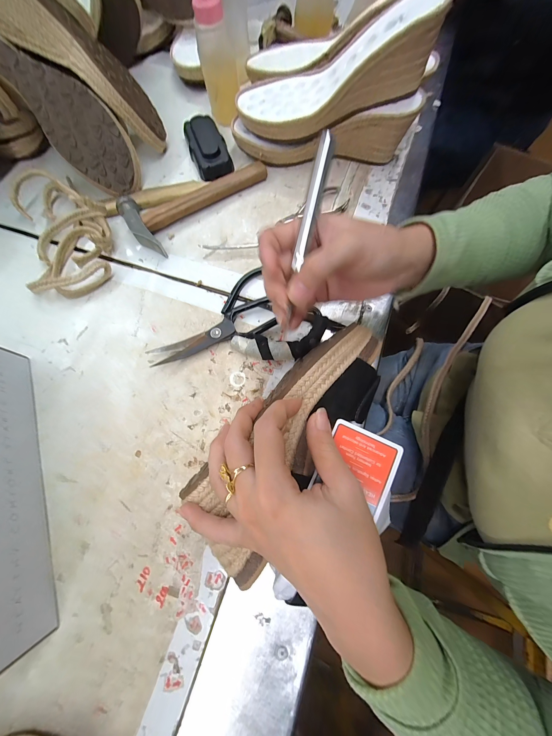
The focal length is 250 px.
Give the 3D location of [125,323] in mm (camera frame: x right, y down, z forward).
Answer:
(-178, -52, 301)

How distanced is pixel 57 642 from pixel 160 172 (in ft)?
1.779

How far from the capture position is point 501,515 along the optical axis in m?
0.173

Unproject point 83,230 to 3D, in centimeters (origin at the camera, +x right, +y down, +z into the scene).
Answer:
(-25.5, -18.2, 33.8)

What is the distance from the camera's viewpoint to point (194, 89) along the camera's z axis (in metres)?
0.421

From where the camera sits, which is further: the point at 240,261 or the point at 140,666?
the point at 240,261

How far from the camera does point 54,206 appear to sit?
364mm

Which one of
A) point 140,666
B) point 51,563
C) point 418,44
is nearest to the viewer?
point 140,666

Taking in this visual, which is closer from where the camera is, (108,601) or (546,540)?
(546,540)

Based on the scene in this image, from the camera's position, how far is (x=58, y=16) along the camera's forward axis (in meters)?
0.295

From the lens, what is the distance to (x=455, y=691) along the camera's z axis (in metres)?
0.129

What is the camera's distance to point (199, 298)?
12.25 inches

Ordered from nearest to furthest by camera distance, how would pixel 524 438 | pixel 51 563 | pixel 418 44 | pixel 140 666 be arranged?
pixel 524 438 < pixel 140 666 < pixel 51 563 < pixel 418 44

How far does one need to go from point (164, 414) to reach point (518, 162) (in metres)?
0.963

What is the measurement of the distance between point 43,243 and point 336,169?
409 mm

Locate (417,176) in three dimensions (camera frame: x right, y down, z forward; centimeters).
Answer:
(21.3, -28.9, 38.4)

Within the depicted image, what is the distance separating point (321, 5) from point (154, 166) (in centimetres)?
40.6

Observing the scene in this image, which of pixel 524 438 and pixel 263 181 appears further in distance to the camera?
pixel 263 181

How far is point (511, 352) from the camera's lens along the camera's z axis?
193 millimetres

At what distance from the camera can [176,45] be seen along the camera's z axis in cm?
42.8

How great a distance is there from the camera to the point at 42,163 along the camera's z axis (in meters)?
0.387

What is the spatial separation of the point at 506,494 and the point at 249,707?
0.265 m

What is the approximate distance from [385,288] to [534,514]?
178 mm
